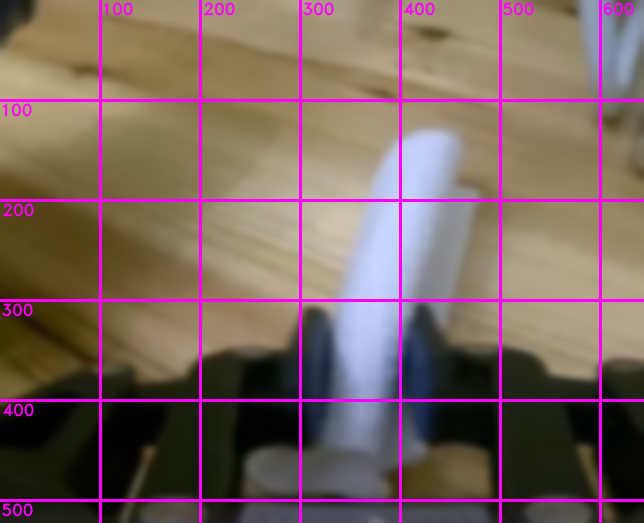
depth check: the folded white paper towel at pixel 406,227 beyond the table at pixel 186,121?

No.

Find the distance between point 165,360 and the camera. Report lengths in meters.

0.171

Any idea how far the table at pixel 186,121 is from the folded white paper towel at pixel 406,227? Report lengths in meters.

0.140

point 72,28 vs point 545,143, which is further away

point 72,28

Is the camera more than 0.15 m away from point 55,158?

Yes.

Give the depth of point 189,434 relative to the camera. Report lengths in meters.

0.075

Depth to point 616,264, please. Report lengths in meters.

0.194

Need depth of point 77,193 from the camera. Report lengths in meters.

0.218

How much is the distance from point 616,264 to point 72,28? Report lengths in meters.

0.281

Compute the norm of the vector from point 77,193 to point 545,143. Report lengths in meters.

0.175

